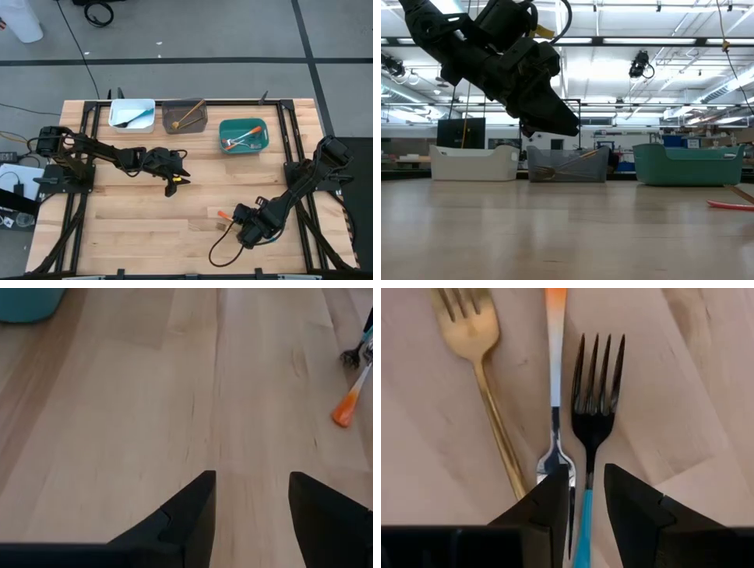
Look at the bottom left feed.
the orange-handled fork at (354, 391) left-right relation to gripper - right
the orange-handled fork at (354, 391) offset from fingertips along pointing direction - 19.2 centimeters
